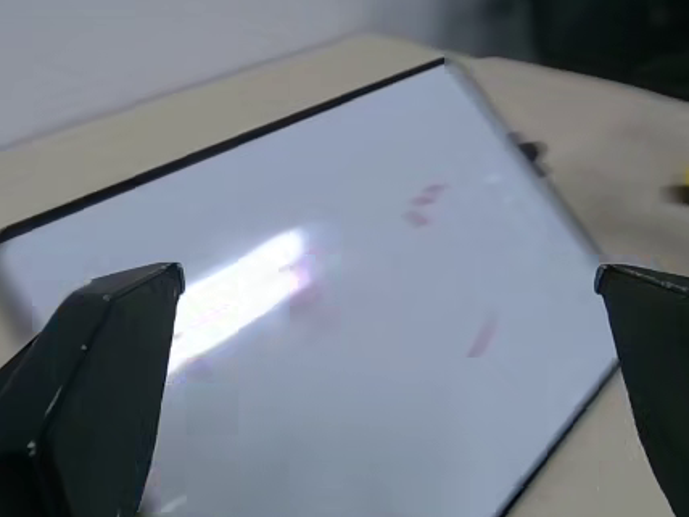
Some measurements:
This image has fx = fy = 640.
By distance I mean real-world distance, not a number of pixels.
The vector from the spot at x=667, y=329 to the spot at x=305, y=343 has a length of 19.6 cm.
The vector from the spot at x=335, y=413 to the spot at x=86, y=403 has a length of 20.6 cm.
The vector from the spot at x=20, y=376 to the spot at x=469, y=252 has a length of 29.6 cm.
The camera is separated from the spot at x=305, y=343 by 27.0 cm.
Relative to the camera, the spot at x=364, y=369 sits at a depth of 28.2 cm.
The spot at x=20, y=376 has a depth from the camera of 6.6 cm.
The spot at x=667, y=329 has a depth from the camera of 8.6 cm.
